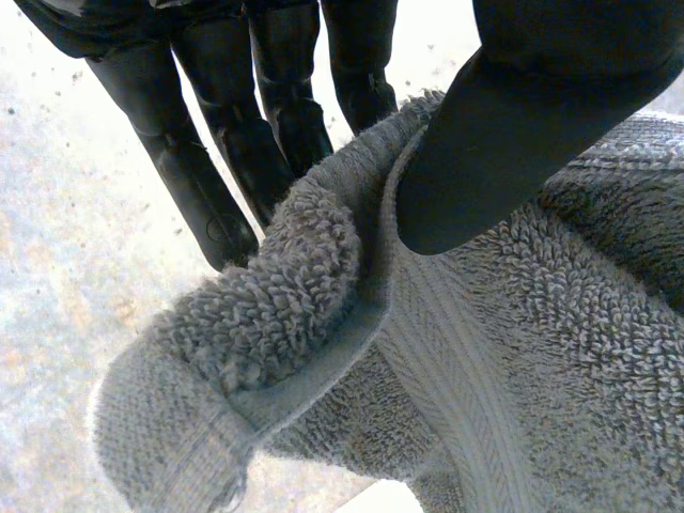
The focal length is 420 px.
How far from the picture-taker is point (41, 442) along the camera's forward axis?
543 mm

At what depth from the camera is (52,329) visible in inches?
22.43

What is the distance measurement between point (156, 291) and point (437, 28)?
752 mm

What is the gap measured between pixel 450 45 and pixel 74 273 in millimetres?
812

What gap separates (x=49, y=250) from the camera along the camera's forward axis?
586mm

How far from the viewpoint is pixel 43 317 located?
0.57 meters

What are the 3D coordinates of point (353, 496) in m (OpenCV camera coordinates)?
(0.016, 0.366, 0.645)

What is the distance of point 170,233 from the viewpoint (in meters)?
0.64

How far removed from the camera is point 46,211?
23.36 inches

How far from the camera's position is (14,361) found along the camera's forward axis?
0.55 metres

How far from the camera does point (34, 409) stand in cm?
54.7

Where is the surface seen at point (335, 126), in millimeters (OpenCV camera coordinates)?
(-14, -240, 752)

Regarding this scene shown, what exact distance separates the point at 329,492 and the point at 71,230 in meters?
0.54

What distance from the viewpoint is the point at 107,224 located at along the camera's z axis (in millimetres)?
613

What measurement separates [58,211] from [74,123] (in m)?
0.14

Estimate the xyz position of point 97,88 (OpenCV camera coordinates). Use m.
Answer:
(-0.381, -0.268, 0.646)

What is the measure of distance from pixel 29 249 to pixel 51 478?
30.6 centimetres

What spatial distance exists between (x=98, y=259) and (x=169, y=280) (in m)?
0.10
